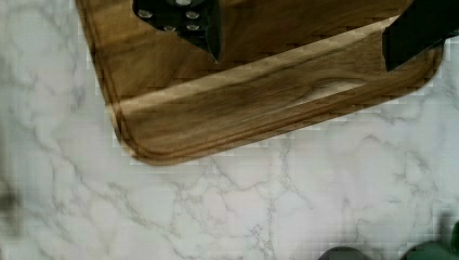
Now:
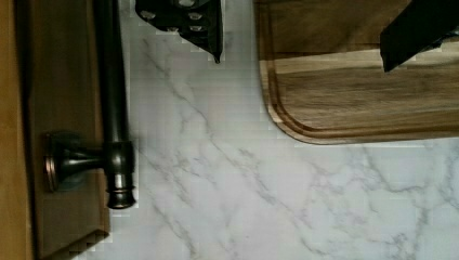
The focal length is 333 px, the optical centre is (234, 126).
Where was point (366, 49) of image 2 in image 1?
[192, 80]
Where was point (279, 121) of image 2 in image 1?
[133, 153]
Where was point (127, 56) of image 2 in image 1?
out of view
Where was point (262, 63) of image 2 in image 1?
[109, 106]
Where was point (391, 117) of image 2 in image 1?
[223, 130]
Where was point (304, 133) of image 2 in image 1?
[157, 158]
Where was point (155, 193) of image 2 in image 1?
[39, 239]
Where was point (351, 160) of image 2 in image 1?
[203, 172]
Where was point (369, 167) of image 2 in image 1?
[220, 174]
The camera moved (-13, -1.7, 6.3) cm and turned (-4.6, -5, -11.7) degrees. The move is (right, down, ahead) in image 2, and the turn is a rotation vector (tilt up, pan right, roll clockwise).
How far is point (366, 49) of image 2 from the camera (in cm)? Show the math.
Same point in image 1: (192, 80)
Lens distortion: small
Without the rotation = (192, 80) rotated by (4.6, 5, 11.7) degrees = (234, 48)
Shift in x = 234 - 366 = -132 px
Pixels from centre = 234 - 234 = 0 px
Depth = (focal length * move right - pixels from centre * move ahead) / shift = (333 * (-13) - 0 * 6.3) / (-132) = (-4329 - 0) / (-132) = -4329 / (-132) = 32.8 cm
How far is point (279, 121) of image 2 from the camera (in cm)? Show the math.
Same point in image 1: (133, 153)
Lens distortion: small
Without the rotation = (133, 153) rotated by (4.6, 5, 11.7) degrees = (163, 108)
Shift in x = 163 - 279 = -116 px
Pixels from centre = 163 - 234 = -71 px
Depth = (focal length * move right - pixels from centre * move ahead) / shift = (333 * (-13) - (-71) * 6.3) / (-116) = (-4329 - (-447.3)) / (-116) = -3881.7 / (-116) = 33.5 cm
